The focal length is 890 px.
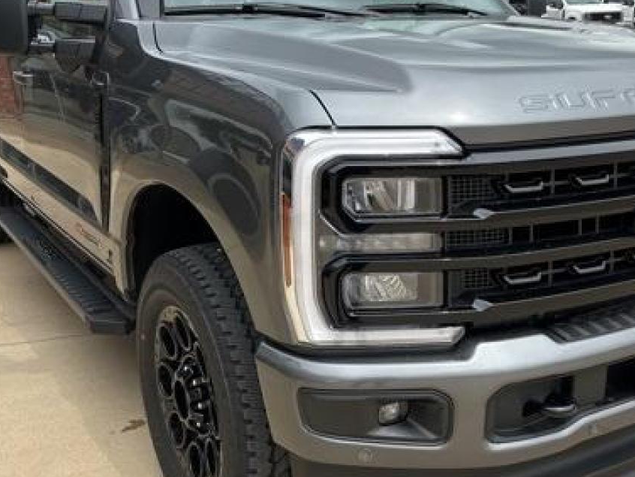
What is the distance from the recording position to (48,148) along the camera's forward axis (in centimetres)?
378

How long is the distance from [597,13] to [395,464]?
21.8m

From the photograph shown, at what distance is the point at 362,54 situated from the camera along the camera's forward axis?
218 centimetres

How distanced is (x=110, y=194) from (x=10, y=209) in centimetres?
254

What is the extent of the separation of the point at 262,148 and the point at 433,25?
3.62ft

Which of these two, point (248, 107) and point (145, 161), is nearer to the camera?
point (248, 107)

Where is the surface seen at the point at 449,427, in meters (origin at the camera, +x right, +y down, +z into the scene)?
(0.29, 0.42, 1.97)

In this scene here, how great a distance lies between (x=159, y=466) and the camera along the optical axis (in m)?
3.03

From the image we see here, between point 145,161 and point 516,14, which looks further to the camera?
point 516,14

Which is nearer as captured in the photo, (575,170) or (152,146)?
(575,170)

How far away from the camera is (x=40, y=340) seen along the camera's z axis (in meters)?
4.36

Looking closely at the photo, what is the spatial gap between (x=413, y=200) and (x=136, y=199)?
1.19 meters

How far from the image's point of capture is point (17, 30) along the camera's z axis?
3.14m

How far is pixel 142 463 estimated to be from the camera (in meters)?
3.16

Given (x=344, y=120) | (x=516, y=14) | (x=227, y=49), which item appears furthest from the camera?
(x=516, y=14)

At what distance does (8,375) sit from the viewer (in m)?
3.97

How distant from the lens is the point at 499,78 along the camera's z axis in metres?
2.02

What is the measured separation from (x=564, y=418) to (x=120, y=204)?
1.57m

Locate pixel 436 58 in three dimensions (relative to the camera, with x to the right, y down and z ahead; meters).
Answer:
(0.29, -0.44, 2.15)

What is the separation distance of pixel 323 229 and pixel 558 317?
0.65 meters

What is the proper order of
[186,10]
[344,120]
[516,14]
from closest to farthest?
1. [344,120]
2. [186,10]
3. [516,14]

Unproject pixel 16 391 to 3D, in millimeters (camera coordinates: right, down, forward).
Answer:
(-1222, 620, 3793)

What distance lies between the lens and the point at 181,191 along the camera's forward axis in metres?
2.43
